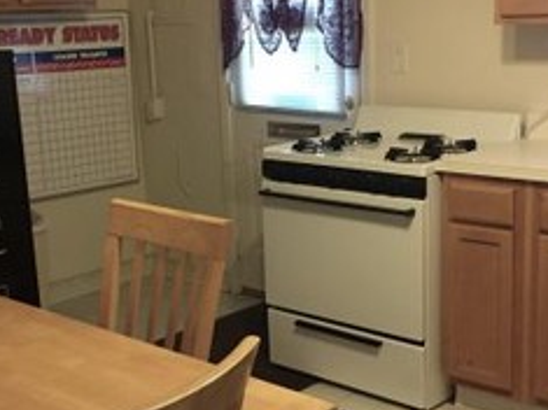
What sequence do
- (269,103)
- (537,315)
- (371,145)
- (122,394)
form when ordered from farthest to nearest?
(269,103)
(371,145)
(537,315)
(122,394)

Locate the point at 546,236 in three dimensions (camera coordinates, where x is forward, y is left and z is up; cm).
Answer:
(293, -83, -10)

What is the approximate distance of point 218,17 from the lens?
4.64 meters

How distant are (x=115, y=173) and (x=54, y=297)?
730 millimetres

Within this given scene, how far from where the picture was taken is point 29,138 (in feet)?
15.2

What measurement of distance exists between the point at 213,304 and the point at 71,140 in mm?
3032

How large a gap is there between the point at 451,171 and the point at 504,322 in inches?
20.5

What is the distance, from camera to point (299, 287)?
355cm

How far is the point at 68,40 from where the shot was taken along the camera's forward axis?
4.75 metres

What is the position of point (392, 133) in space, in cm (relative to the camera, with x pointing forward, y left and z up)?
(383, -47, 28)

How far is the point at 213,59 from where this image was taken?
4.71 metres

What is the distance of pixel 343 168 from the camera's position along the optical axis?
3296mm

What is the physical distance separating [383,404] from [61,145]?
226 centimetres

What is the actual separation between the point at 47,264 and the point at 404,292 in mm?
2213

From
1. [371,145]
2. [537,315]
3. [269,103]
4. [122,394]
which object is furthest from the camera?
[269,103]

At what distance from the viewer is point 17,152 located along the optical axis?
3.97 metres

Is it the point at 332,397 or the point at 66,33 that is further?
the point at 66,33

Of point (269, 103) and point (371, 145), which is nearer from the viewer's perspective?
point (371, 145)

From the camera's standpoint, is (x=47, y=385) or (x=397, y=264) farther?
(x=397, y=264)

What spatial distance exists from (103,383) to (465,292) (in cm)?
175

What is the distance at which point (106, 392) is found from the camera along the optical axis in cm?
163

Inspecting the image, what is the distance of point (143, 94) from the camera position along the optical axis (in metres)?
5.09

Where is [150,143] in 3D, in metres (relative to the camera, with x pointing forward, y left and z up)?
(5.14, 0.67, 0.33)
